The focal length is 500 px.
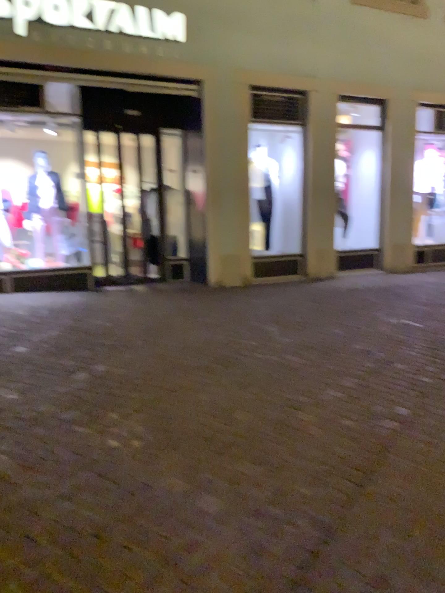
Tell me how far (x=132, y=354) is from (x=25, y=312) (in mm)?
1461

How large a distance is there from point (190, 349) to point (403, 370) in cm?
160

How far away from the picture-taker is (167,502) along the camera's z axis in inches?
80.3

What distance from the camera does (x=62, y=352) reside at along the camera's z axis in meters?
3.65

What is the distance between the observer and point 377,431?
8.93 feet

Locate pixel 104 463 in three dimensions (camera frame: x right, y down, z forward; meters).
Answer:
(-0.54, 0.80, 2.29)

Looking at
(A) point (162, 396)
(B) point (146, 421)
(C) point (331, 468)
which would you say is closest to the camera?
(C) point (331, 468)

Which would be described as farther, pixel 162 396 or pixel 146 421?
pixel 162 396

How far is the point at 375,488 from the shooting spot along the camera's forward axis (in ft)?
7.27

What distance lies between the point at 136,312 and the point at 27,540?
315 cm

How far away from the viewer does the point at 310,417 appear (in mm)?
2844

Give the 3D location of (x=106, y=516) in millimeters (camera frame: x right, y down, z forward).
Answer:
(-446, 880, 1928)

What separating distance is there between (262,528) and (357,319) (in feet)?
10.6

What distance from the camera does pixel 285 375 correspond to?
136 inches

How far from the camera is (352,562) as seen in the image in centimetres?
178

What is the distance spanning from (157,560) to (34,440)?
1.02m

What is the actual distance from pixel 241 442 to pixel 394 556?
906 mm

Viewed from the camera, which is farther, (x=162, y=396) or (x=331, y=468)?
(x=162, y=396)

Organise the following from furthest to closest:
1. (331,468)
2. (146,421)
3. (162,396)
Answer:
(162,396) > (146,421) > (331,468)

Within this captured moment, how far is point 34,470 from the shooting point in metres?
2.20

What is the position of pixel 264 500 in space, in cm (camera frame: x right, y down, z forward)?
(18, 88, 209)

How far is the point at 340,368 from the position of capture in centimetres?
361
